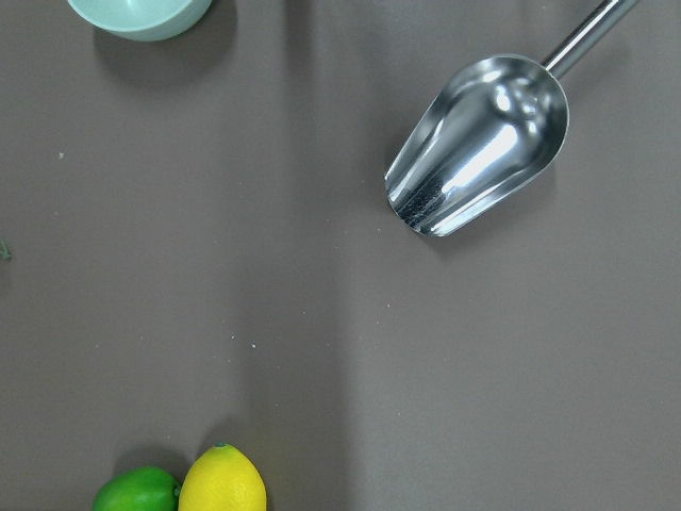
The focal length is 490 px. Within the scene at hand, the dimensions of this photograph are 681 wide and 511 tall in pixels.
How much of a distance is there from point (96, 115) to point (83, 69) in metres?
0.045

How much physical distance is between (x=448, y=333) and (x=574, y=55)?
227 mm

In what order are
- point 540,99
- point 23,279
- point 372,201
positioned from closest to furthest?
point 540,99 → point 372,201 → point 23,279

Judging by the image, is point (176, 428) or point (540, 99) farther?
point (176, 428)

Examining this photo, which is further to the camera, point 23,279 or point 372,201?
point 23,279

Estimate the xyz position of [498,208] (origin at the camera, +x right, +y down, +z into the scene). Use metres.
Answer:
(0.126, -0.037, 0.395)

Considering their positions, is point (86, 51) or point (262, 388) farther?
point (86, 51)

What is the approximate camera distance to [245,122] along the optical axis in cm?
42.5

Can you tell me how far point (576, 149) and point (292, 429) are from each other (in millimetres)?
321

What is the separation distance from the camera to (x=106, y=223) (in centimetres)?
43.5

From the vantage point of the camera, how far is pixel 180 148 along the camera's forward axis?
430 mm

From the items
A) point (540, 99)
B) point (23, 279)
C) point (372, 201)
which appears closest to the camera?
point (540, 99)

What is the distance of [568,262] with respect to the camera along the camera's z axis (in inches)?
15.21

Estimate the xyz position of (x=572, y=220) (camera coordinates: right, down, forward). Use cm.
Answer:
(18.2, -2.6, 38.8)

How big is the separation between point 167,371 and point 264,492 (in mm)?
129

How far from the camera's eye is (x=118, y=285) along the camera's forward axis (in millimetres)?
430

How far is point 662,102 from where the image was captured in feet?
1.261

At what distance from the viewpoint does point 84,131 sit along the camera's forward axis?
17.43 inches

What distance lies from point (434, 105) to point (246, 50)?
0.175 meters

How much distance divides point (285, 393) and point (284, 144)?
0.209m

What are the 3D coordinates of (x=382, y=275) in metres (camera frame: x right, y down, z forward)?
(0.033, 0.017, 0.403)

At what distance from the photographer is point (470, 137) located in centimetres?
37.7

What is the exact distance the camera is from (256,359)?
412mm
